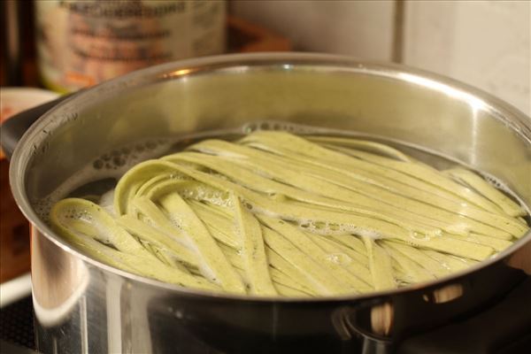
the green tagliatelle pasta at column 294, row 219 range from camera (centimetres) = 63.3
the green tagliatelle pasta at column 294, row 219 overall length (centimetres) = 21.0
